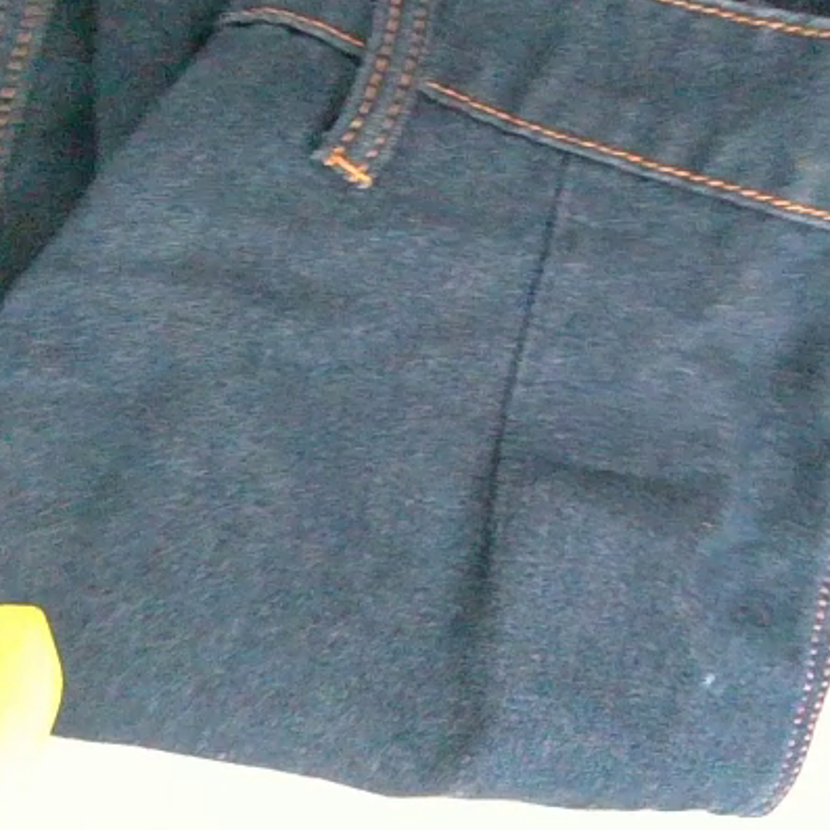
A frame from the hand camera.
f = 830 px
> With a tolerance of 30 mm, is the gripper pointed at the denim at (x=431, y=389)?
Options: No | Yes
Yes
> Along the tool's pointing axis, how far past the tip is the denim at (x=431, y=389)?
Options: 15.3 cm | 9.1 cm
9.1 cm
